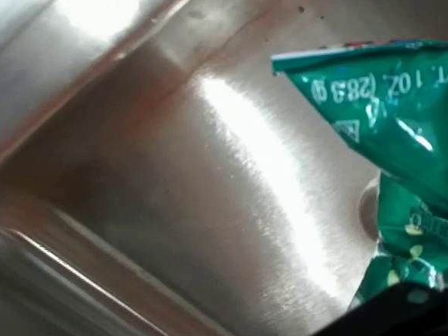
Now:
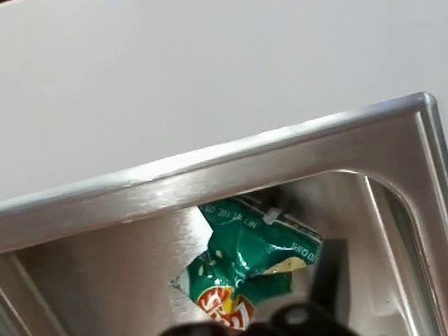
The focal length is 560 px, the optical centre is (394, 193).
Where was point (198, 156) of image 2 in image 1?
out of view
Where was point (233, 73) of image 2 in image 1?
out of view
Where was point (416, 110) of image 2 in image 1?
out of view
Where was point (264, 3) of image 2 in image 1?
out of view
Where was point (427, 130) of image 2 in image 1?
out of view
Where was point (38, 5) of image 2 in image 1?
out of view
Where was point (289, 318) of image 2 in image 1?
on the gripper
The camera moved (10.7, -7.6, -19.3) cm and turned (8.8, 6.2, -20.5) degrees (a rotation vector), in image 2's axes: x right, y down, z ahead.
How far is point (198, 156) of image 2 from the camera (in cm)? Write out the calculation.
Same point in image 1: out of view, so can't triangulate
Depth by eye: about 35.2 cm
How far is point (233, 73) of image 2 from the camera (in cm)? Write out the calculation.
Same point in image 1: out of view, so can't triangulate
Depth by eye: about 33.2 cm
